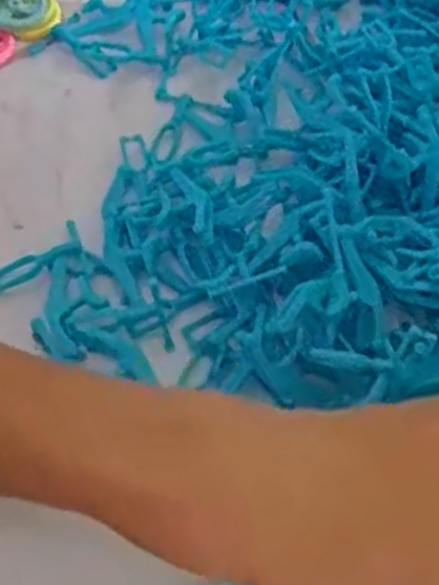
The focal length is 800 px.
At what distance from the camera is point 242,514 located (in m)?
0.235

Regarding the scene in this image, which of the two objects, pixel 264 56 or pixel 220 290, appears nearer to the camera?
pixel 220 290

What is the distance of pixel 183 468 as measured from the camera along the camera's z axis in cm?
23.7

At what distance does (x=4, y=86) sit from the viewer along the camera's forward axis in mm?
403

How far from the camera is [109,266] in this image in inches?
14.11

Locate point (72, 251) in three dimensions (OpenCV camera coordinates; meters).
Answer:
(-0.064, -0.019, 0.355)

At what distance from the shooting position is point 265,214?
0.350 metres

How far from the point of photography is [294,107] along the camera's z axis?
0.368 metres

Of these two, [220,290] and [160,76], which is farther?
[160,76]

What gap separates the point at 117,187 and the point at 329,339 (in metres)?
0.123

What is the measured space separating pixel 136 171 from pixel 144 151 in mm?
13

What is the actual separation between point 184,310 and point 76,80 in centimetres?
14.1

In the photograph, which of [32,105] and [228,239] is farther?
[32,105]

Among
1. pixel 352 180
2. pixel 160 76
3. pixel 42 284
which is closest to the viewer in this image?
pixel 352 180

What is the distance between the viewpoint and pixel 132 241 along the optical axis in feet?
1.158

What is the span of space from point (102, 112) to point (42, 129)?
0.030m

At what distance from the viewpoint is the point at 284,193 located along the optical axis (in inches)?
13.69

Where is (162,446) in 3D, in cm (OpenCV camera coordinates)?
(-1.6, 4.4, 24.1)

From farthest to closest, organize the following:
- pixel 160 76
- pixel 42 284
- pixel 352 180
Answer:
pixel 160 76 > pixel 42 284 > pixel 352 180

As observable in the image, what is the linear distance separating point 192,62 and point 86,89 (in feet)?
0.184

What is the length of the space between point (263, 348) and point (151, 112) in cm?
14.0

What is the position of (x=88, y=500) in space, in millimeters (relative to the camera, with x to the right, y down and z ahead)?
(-37, 59, 243)

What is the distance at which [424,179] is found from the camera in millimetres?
344
